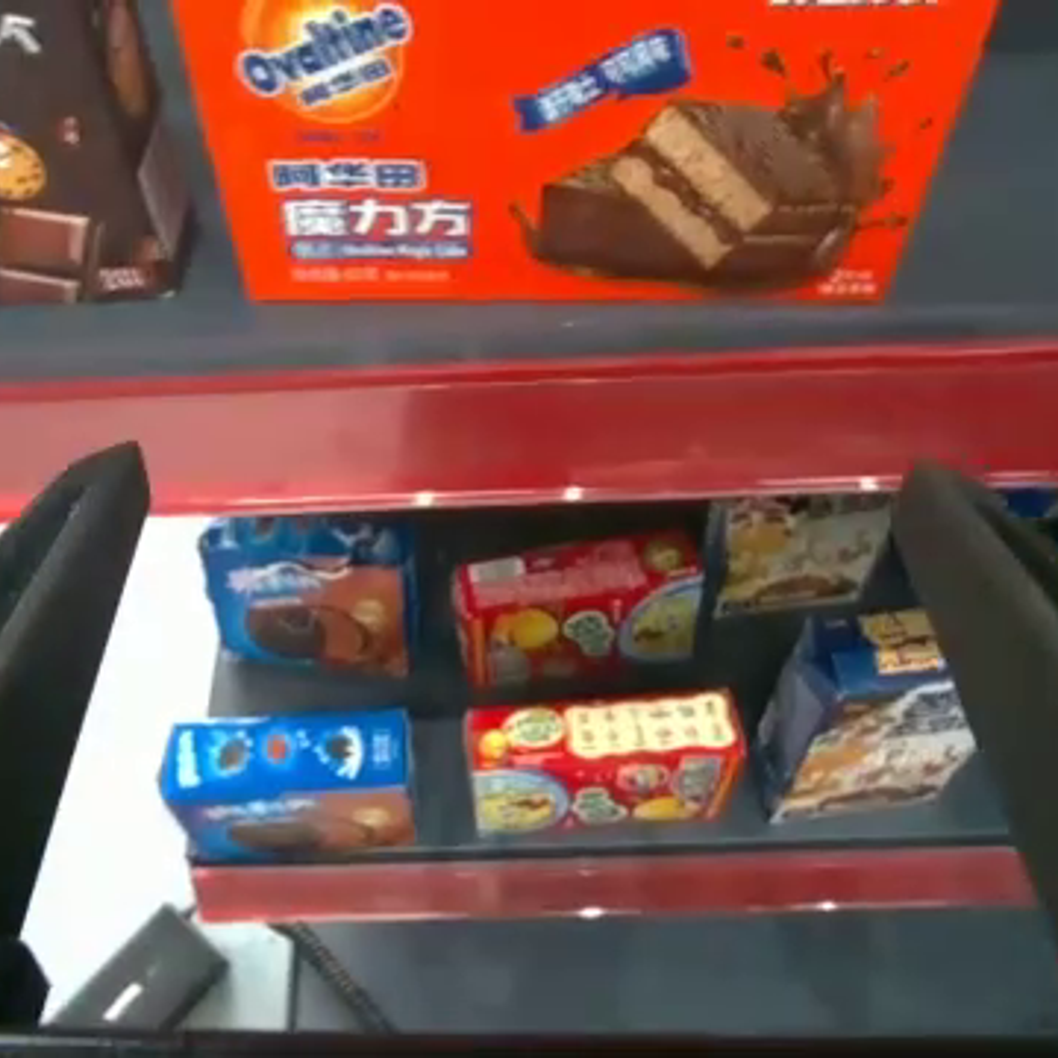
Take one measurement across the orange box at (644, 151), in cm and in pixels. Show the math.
Real size ~ 15.4 cm
Endpoints: (213, 151), (938, 151)
Size in pixels = 938 - 213 = 725 px
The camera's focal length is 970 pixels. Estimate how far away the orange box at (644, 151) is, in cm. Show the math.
Distance = focal length * real size / size in pixels = 970 * 15.4 / 725 = 20.6 cm
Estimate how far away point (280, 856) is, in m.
0.50
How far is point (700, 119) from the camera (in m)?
0.20
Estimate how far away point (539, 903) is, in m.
0.50
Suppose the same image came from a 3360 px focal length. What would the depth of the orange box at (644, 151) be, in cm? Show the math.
Distance = focal length * real size / size in pixels = 3360 * 15.4 / 725 = 71.4 cm
